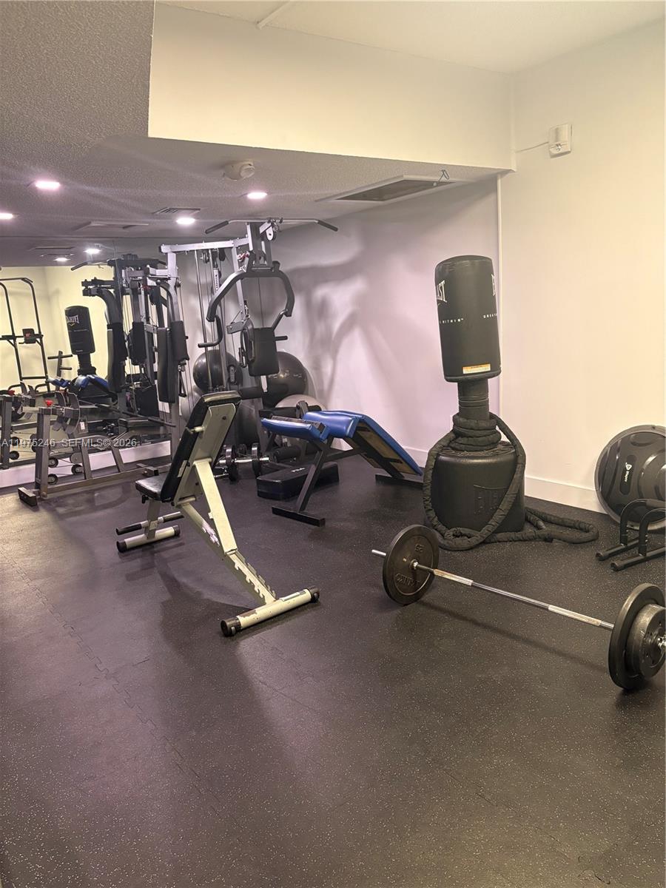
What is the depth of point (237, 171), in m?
3.64
